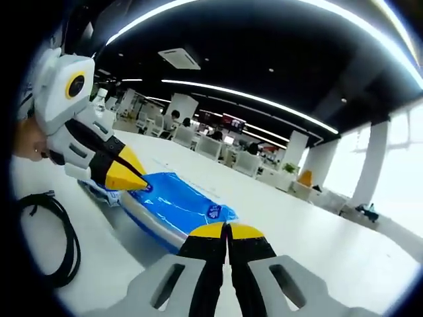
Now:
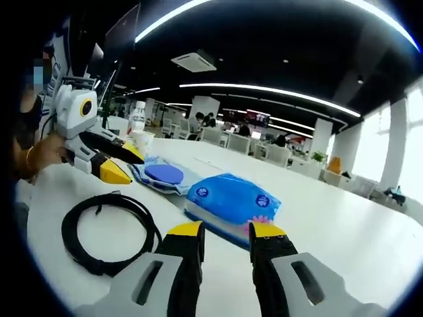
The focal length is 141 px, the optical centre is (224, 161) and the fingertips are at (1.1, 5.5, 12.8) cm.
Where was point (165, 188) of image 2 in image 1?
[98, 195]
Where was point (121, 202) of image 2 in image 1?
[51, 205]
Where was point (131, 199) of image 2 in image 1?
[58, 203]
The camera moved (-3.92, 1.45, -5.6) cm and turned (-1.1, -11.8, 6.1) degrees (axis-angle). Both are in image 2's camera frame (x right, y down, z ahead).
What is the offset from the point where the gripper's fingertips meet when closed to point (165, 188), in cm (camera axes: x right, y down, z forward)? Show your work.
Same point in image 1: (98, 195)
Lens distortion: too large to triangulate
Depth by eye ≈ 23.7 cm
Right of the camera ≈ -10.6 cm
Down from the camera ≈ 4.9 cm
Offset = (right, down, depth) - fingertips = (-10.6, 4.9, 23.7) - (1.1, 5.5, 12.8) = (-11.7, -0.6, 10.9) cm
Between the fingers? no
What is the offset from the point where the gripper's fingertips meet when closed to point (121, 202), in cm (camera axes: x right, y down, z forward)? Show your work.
Same point in image 1: (51, 205)
Lens distortion: too large to triangulate
Depth by eye ≈ 15.6 cm
Right of the camera ≈ -14.7 cm
Down from the camera ≈ 5.9 cm
Offset = (right, down, depth) - fingertips = (-14.7, 5.9, 15.6) - (1.1, 5.5, 12.8) = (-15.8, 0.4, 2.8) cm
Between the fingers? no
